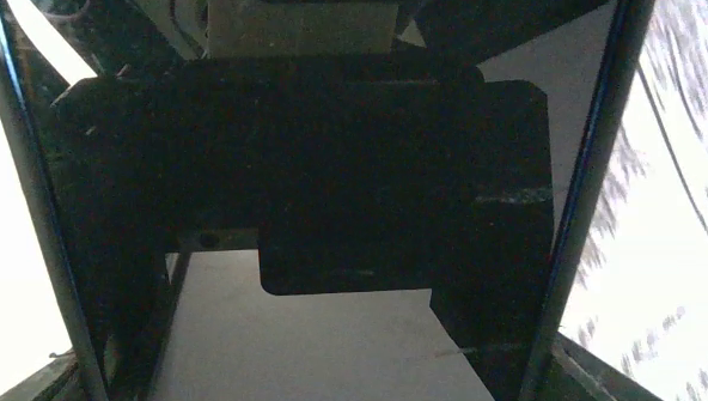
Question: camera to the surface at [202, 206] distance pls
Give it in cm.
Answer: Close to 6.9 cm.

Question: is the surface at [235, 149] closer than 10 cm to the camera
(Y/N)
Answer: Y.

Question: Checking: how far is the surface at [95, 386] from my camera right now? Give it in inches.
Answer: Somewhere near 3.0 in.

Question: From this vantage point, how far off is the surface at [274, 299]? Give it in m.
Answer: Roughly 0.077 m.

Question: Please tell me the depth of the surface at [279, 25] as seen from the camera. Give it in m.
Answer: Estimated at 0.060 m.

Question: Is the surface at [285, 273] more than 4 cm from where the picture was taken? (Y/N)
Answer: Y.

